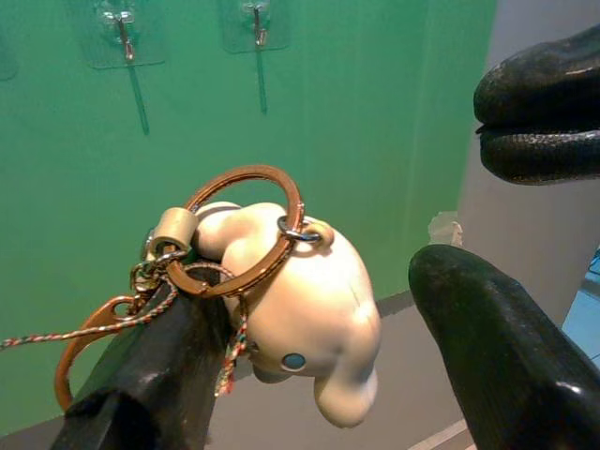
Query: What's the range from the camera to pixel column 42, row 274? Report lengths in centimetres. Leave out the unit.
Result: 28.7
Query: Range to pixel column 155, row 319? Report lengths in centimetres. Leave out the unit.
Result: 6.8
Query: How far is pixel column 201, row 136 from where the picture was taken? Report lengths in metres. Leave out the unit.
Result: 0.289
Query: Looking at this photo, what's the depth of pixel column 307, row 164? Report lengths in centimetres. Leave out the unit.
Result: 33.6
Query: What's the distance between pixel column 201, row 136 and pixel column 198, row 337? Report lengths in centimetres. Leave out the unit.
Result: 24.3
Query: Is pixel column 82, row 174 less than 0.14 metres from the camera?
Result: no
